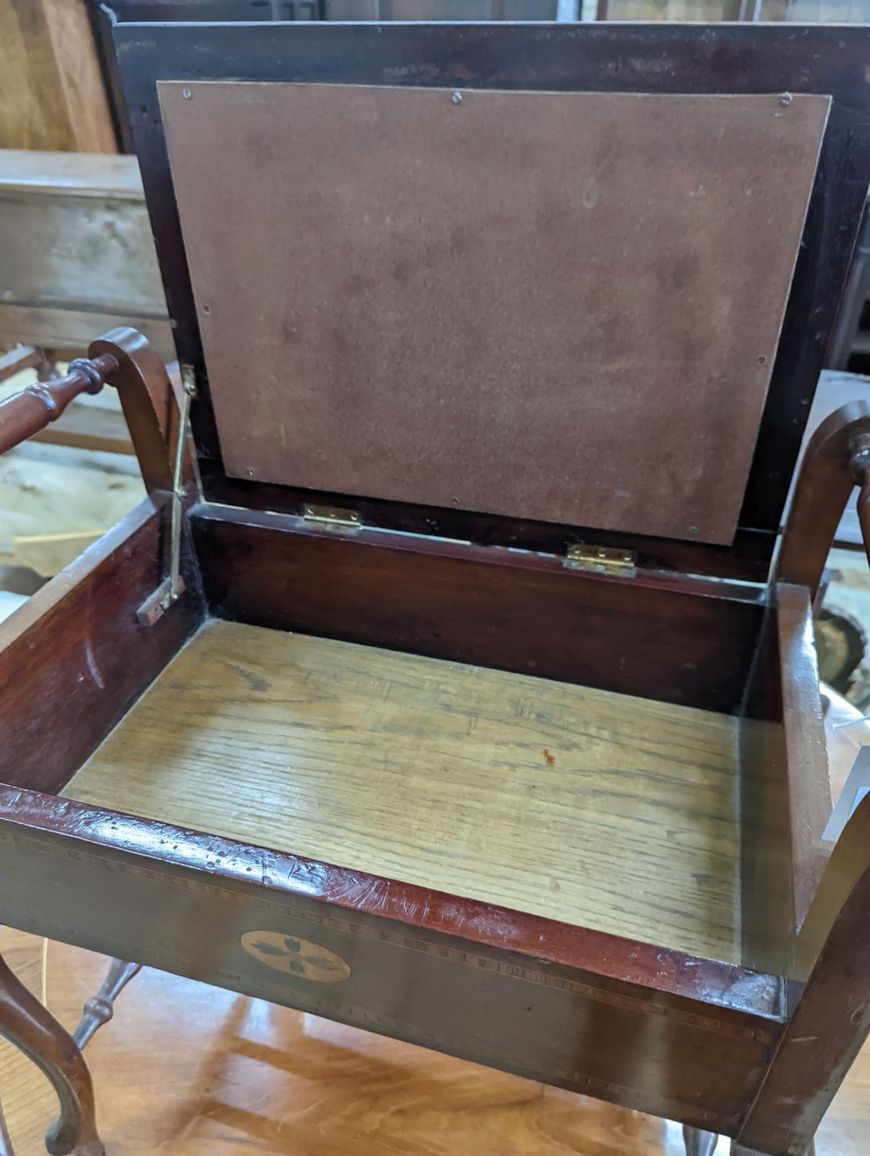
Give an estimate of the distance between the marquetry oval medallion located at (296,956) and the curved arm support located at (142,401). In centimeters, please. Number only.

44.0

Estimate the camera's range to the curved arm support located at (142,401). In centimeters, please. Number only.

85.9

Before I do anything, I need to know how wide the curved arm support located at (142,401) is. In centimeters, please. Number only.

4.0

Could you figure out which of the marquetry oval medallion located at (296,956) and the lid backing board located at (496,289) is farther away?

lid backing board

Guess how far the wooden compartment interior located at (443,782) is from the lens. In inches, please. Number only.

31.9

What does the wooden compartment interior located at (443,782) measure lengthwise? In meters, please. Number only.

0.450

